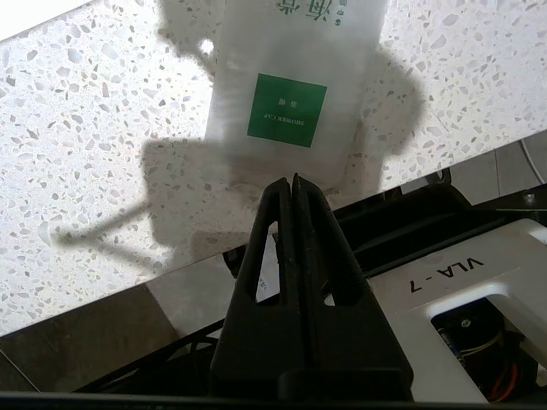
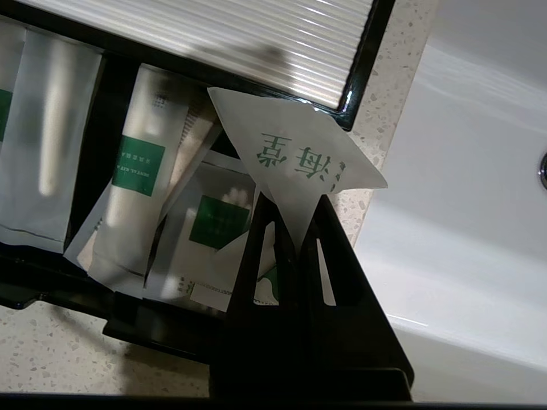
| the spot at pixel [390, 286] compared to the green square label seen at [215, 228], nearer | the green square label seen at [215, 228] |
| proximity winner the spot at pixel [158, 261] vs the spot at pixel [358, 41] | the spot at pixel [358, 41] |
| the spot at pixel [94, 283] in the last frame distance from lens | 23 centimeters |
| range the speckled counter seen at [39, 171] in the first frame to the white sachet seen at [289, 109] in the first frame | 12 centimeters |
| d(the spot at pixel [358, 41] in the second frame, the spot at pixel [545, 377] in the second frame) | 43 centimeters |
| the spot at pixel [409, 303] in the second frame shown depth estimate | 38 centimeters |
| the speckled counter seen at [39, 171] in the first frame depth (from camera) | 17 centimeters |
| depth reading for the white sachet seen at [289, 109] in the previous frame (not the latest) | 16 centimeters |
